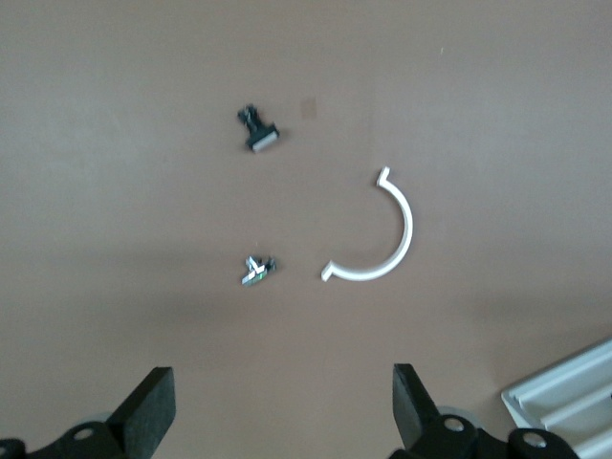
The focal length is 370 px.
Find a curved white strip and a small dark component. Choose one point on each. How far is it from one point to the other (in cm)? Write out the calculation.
Curved white strip: at (337, 270), depth: about 57.6 cm
Small dark component: at (264, 134), depth: about 54.4 cm
Difference across the image: about 23.0 cm
Depth difference = 57.6 - 54.4 = 3.2 cm
Total distance = sqrt(difference across the image^2 + depth difference^2) = sqrt(23.0^2 + 3.2^2) = 23.2 cm
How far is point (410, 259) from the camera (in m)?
0.590
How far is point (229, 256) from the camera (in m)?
0.592
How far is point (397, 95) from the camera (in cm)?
55.6
